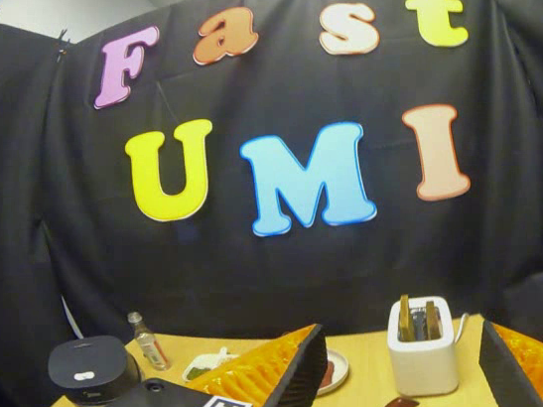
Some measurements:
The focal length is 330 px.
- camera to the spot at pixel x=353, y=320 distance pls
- Approximately 87.0 cm
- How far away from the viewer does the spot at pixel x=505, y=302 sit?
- Approximately 72.5 cm
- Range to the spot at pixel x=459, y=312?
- Approximately 79.4 cm
